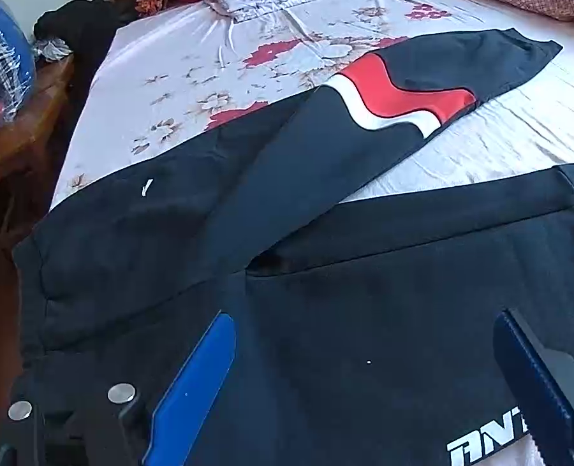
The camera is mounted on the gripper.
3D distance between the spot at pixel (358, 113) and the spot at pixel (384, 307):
233 mm
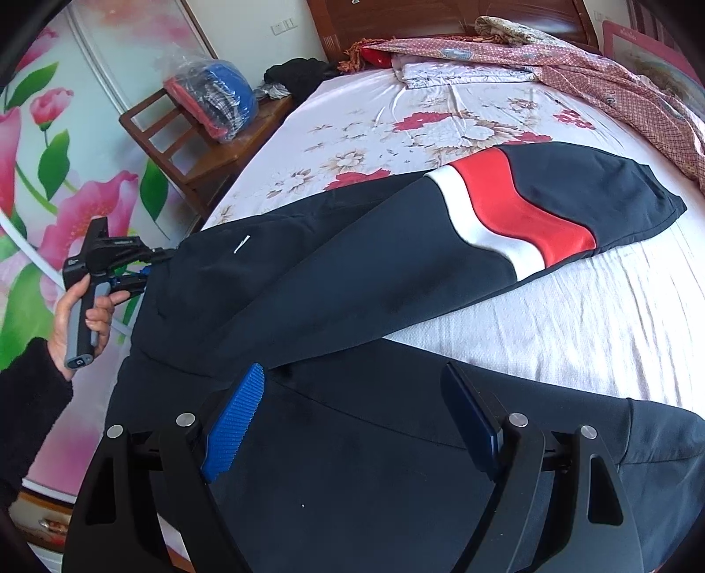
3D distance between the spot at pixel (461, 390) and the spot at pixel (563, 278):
194 mm
